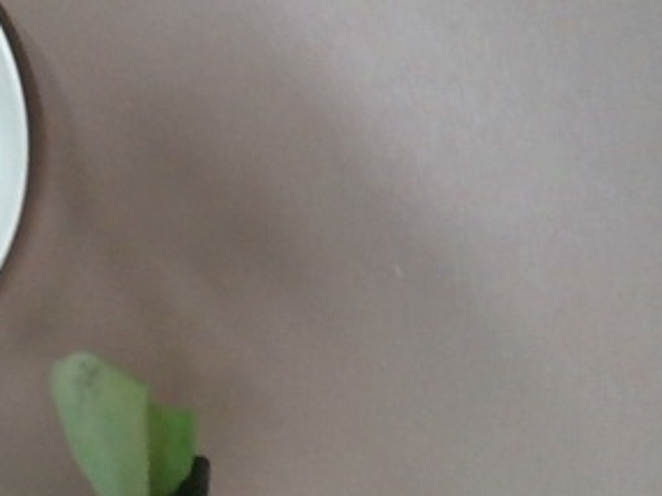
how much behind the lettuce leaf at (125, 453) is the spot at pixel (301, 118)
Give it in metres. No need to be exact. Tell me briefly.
Roughly 0.19 m farther from the camera.

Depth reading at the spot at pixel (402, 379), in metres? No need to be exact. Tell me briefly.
Approximately 0.36 m.

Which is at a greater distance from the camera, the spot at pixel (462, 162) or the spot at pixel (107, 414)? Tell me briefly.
It's the spot at pixel (462, 162).

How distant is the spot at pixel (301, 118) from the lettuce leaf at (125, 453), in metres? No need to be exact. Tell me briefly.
It's about 0.21 m.

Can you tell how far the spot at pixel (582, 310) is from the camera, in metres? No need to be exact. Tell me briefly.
About 0.35 m from the camera.

